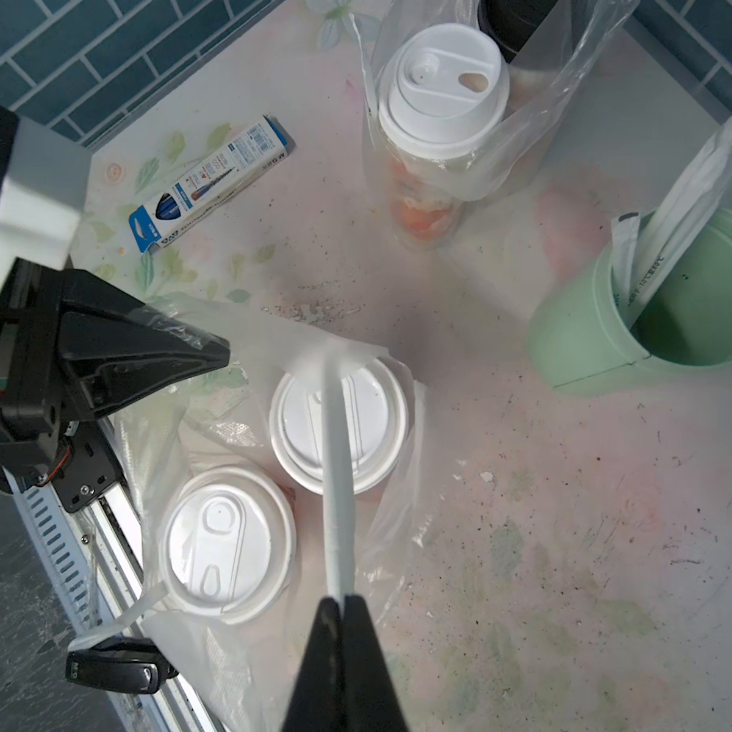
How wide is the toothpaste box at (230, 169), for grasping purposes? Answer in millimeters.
53 mm.
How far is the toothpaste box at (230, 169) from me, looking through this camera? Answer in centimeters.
47.4 cm.
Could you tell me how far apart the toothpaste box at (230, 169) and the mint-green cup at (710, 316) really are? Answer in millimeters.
475 mm.
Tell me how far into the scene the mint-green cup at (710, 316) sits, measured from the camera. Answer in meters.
0.322 m.
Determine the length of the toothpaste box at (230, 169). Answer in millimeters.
204 mm.
